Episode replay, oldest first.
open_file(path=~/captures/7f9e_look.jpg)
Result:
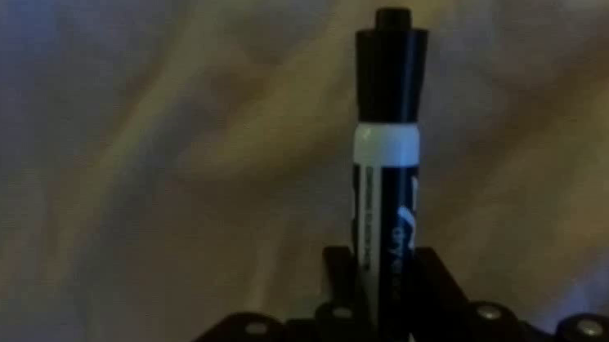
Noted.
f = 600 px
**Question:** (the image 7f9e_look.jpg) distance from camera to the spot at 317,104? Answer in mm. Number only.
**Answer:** 182

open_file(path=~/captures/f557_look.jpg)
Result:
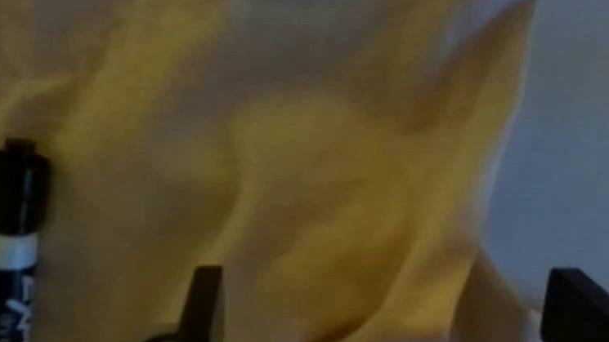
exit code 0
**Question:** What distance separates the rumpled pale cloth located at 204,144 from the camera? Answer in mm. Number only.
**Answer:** 182

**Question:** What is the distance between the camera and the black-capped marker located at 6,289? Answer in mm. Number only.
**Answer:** 187

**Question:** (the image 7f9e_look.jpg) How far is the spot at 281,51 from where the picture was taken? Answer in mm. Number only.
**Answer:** 184

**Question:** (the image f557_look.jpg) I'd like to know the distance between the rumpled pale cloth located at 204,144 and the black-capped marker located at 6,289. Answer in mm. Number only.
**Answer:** 80

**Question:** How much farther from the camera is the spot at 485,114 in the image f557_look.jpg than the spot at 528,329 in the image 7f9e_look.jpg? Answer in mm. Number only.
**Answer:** 47

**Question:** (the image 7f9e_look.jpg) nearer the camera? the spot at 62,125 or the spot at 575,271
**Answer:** spot at 575,271

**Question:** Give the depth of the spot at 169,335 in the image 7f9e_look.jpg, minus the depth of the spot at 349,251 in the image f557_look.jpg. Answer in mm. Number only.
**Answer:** 28

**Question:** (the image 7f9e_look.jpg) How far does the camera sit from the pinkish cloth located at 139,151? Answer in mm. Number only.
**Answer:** 199

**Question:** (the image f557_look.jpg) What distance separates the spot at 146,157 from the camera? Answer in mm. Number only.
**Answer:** 182

